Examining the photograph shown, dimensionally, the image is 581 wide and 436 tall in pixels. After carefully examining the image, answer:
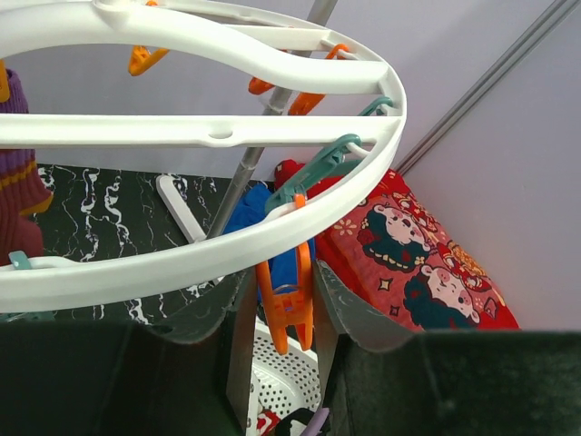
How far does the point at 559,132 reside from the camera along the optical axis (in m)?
0.747

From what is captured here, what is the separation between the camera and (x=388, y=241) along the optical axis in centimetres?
74.1

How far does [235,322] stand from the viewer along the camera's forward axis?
0.081 meters

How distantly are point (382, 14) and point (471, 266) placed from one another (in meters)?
0.576

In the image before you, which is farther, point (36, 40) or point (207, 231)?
point (207, 231)

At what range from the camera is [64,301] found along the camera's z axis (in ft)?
0.362

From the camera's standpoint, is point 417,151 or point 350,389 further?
point 417,151

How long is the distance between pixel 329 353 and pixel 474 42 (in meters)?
0.879

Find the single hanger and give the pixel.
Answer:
[301,307]

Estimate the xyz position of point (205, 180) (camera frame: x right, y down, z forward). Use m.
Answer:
(-0.197, -0.093, 0.808)

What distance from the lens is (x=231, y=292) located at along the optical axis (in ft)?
0.329

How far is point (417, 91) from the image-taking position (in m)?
0.820

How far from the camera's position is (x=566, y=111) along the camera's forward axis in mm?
737

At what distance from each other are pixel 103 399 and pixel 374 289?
0.720m

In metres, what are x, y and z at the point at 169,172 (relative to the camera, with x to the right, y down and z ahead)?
(-0.265, -0.106, 0.765)

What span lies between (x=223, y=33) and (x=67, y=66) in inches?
17.47

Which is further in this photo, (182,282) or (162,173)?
(162,173)

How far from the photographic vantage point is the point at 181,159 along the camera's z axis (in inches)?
29.48
